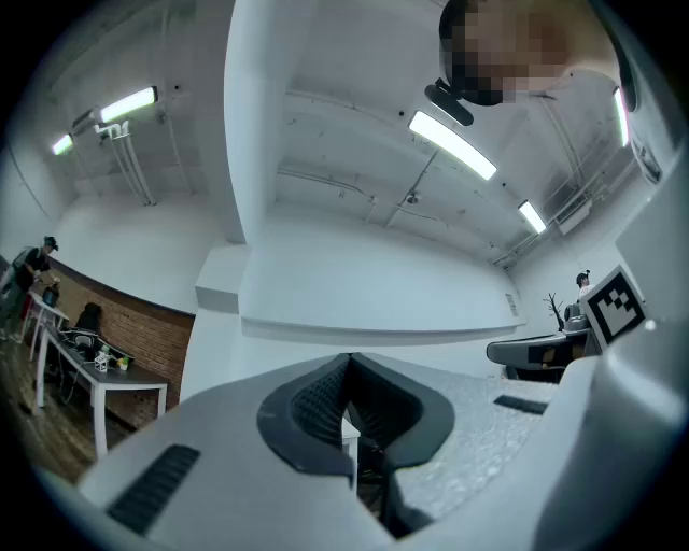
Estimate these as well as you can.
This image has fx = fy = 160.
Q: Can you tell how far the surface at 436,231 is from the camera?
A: approx. 2.61 m
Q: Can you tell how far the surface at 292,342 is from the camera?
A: approx. 1.44 m
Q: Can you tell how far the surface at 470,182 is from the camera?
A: approx. 1.92 m
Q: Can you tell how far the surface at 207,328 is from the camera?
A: approx. 1.09 m
